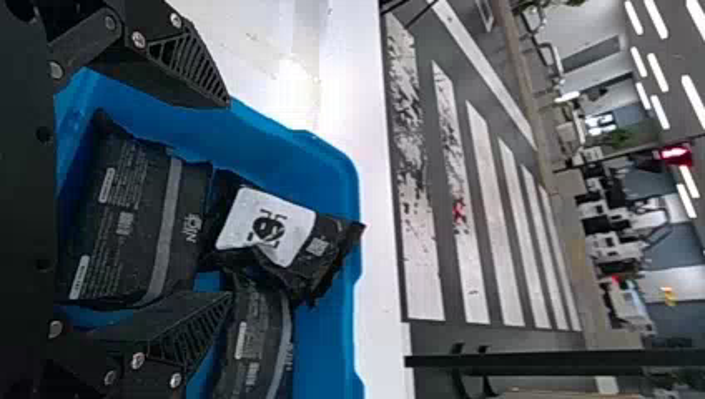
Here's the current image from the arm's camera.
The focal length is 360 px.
**Question:** How far off is the black package at [133, 245] from whoever took this picture? Answer in m. Number only.
**Answer:** 0.230

**Question:** Longest side of the black package at [133, 245] — how long? Answer in m. Number only.
**Answer:** 0.113

